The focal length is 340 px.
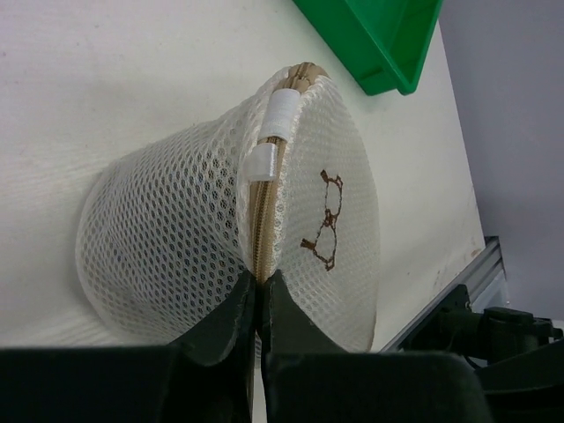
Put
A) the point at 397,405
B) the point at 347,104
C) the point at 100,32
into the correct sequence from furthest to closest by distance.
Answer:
the point at 347,104
the point at 100,32
the point at 397,405

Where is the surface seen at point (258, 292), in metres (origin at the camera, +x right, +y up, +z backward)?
(-0.010, -0.027, -0.118)

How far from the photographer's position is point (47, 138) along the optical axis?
22.6 cm

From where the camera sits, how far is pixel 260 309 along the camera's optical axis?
9.6 centimetres

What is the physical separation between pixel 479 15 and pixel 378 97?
1.109ft

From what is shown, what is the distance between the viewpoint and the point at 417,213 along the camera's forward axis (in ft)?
1.724

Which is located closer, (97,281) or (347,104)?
(97,281)

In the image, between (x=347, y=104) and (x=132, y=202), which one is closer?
(x=132, y=202)

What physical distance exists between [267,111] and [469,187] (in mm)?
632

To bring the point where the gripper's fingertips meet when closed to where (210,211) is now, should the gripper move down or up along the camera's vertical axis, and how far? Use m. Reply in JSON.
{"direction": "up", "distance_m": 0.026}

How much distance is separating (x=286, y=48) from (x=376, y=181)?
0.203 metres

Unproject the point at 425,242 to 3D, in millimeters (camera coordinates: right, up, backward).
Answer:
(214, -44, -532)

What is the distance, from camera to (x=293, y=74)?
5.98 inches

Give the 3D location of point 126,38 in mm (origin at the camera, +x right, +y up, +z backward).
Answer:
(-126, 137, -265)

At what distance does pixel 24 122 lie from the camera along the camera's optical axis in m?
0.219

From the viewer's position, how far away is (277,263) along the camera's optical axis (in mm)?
130

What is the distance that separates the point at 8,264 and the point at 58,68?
13.4 cm

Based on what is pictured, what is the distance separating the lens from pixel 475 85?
0.664 m

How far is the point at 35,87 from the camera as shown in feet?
0.735

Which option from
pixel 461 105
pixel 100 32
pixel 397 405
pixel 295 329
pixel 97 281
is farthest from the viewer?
pixel 461 105

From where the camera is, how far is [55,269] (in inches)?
8.78

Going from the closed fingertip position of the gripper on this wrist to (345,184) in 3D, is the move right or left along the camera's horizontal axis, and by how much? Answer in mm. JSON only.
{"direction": "right", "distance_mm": 40}

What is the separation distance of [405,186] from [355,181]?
334mm

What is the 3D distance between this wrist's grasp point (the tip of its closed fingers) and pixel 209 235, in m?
0.031

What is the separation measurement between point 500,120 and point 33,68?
0.721 m

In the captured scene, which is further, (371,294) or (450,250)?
(450,250)

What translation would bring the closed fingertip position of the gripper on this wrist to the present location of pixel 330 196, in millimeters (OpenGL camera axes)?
(30, 33, -31)
